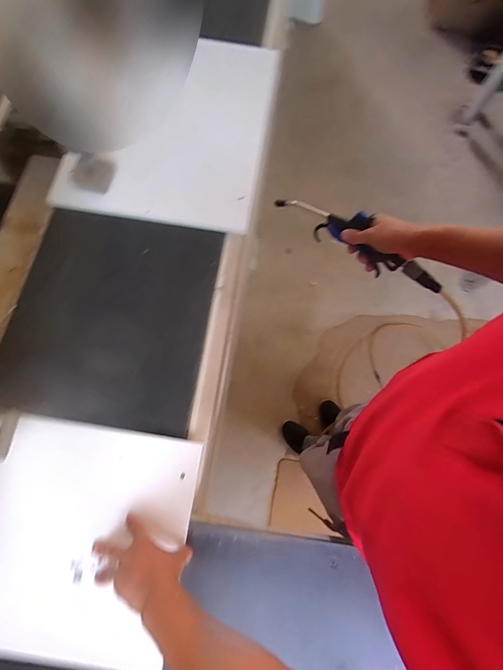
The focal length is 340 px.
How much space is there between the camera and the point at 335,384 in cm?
153.0

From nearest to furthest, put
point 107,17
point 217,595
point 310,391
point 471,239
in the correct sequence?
point 471,239
point 217,595
point 107,17
point 310,391

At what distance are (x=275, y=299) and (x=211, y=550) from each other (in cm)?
129.1

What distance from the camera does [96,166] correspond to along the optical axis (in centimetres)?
75.1

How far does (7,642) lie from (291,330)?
1491mm

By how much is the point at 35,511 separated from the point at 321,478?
51.9 centimetres

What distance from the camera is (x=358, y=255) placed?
2.008ft

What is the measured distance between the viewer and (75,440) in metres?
0.606

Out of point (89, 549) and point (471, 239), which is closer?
point (471, 239)

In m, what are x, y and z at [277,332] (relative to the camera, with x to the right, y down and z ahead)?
(0.138, -0.013, 1.771)

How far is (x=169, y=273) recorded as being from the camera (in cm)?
72.9

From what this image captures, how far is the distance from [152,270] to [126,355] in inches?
7.62

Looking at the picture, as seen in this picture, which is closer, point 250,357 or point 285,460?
point 285,460

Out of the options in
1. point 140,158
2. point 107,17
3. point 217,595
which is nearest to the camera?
point 217,595

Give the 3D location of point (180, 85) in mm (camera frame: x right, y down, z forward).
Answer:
(-226, -796, 1080)

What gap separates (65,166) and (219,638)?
86.7 cm

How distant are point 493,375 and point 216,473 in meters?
1.236

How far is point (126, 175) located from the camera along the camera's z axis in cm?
134.3

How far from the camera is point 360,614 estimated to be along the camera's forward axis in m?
0.554

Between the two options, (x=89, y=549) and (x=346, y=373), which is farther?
(x=346, y=373)

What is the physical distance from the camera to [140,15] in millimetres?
923

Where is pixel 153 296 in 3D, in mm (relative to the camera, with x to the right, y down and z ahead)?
(-205, -81, 712)

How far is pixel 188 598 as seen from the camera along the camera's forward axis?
0.415 m
